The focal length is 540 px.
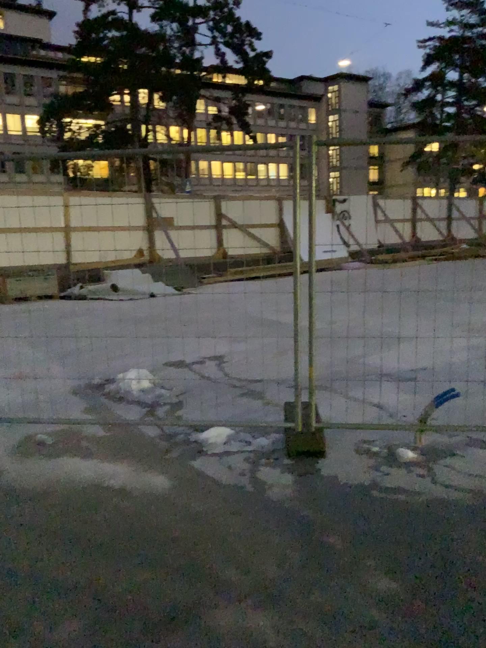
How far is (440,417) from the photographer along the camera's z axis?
3848 mm

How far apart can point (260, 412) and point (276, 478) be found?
3.26 ft

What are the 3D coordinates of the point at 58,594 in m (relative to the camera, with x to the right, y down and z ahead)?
(-0.76, 1.15, 2.21)

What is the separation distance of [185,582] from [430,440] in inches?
78.1

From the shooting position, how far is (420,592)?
2.17m

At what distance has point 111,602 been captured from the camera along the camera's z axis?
7.07 feet

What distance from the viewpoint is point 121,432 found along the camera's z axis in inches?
151

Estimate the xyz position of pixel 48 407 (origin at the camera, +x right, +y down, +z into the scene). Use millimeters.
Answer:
(-1523, 712, 4211)

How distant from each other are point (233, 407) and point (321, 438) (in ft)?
2.87

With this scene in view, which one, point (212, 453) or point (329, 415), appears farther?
point (329, 415)

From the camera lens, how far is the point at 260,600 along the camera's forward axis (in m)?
2.15

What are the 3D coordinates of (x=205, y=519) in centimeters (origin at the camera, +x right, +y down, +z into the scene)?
(-19, 103, 273)

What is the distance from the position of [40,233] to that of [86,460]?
1.54 meters

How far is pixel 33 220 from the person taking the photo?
11.8 feet

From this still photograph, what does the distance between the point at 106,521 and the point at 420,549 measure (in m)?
1.53

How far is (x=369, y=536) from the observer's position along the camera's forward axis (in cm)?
254

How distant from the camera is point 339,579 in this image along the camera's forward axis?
2.25 metres

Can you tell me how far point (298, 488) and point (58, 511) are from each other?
1303 mm

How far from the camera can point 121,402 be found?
439 centimetres
